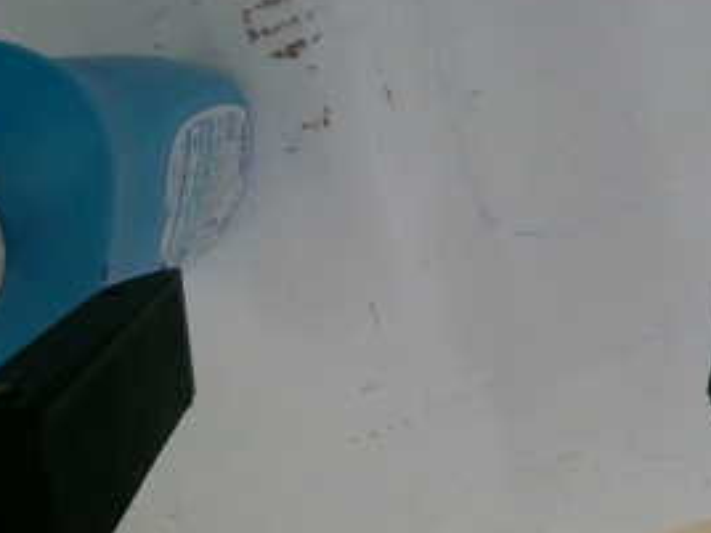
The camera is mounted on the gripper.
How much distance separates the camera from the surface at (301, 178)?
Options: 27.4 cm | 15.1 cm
27.4 cm
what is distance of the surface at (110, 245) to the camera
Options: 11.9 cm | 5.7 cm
11.9 cm
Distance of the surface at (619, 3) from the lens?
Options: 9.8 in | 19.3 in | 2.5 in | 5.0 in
9.8 in
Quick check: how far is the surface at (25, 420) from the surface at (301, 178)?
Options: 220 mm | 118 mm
220 mm
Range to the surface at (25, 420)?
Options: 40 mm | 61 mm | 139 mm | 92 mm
61 mm
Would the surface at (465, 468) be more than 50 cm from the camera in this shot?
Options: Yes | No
No
